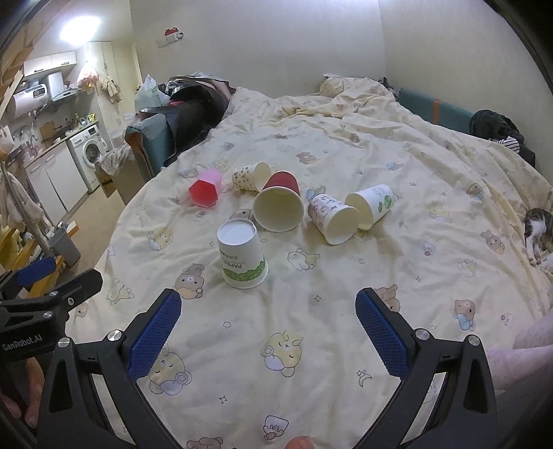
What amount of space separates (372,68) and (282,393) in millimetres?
2030

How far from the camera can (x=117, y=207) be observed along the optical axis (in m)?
1.551

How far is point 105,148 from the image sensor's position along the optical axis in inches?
82.75

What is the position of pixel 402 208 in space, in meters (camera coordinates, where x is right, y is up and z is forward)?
(0.268, 0.043, 0.363)

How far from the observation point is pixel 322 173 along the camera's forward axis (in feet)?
1.613

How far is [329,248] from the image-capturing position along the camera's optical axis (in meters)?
0.329

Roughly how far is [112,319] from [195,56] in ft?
5.979

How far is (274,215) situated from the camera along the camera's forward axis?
0.370 meters

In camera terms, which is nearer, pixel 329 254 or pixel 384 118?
pixel 329 254

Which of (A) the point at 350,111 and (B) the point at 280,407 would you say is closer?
(B) the point at 280,407

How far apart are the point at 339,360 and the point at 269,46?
185.2cm

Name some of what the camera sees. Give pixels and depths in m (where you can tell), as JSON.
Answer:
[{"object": "cat", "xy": [537, 235]}, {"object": "green-and-white cup", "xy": [242, 256], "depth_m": 0.264}, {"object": "white cup", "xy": [372, 206], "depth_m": 0.314}]

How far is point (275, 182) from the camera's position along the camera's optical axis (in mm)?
367

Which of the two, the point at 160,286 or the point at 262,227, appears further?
the point at 262,227

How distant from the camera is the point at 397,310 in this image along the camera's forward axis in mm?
223

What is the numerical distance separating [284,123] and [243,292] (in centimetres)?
87.2

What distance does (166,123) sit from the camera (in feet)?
2.079

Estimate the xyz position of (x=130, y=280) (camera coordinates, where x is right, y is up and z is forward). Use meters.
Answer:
(-0.230, -0.085, 0.297)
